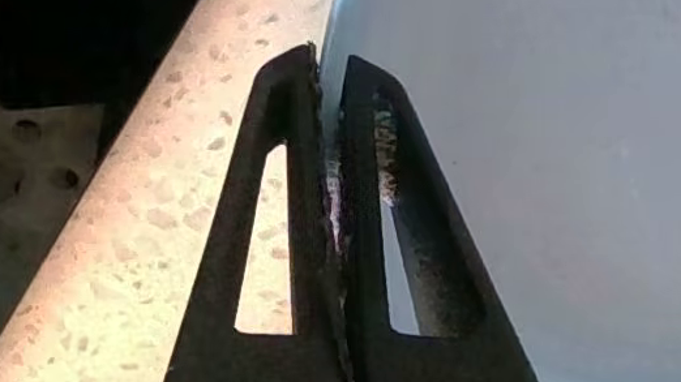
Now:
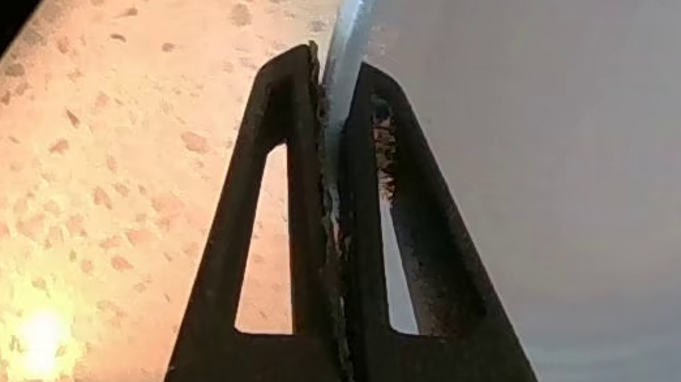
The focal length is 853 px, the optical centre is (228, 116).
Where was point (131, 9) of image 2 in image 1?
[272, 16]
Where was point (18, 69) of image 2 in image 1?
[178, 76]
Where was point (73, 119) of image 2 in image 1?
[227, 119]
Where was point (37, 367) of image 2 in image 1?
hidden
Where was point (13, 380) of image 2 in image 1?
hidden
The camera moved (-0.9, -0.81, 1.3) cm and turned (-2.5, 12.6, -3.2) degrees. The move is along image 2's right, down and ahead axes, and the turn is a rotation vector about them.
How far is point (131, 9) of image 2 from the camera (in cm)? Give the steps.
Match in image 1: (272, 16)
Lens distortion: small
With the camera's turn undone = (272, 16) rotated by (2.5, -12.6, 3.2) degrees = (89, -26)
Shift in x = 89 - 131 = -42 px
Pixels from centre = 89 - 228 = -139 px
Depth = (focal length · move right - pixels from centre · move ahead) / shift = (853 · (-0.9) - (-139) · 1.3) / (-42) = (-767.7 - (-180.7)) / (-42) = -587 / (-42) = 14.0 cm
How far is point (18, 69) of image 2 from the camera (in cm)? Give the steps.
Match in image 1: (178, 76)
Lens distortion: small
With the camera's turn undone = (178, 76) rotated by (2.5, -12.6, 3.2) degrees = (-13, 28)
Shift in y = 28 - 69 = -41 px
Pixels from centre = 28 - 116 = -88 px
Depth = (focal length · move down - pixels from centre · move ahead) / shift = (853 · (-0.81) - (-88) · 1.3) / (-41) = (-690.93 - (-114.4)) / (-41) = -576.53 / (-41) = 14.1 cm
